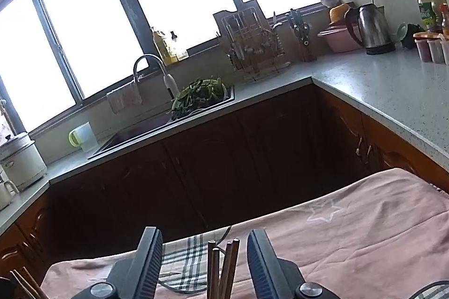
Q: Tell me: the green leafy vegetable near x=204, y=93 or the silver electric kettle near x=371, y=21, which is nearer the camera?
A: The silver electric kettle
